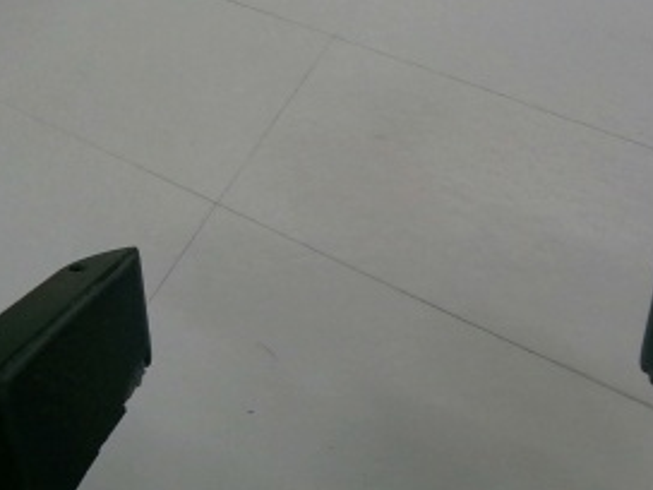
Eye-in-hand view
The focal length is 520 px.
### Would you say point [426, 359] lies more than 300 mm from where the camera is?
No

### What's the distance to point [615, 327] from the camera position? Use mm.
Approx. 166 mm

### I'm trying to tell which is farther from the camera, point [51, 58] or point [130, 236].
Point [51, 58]

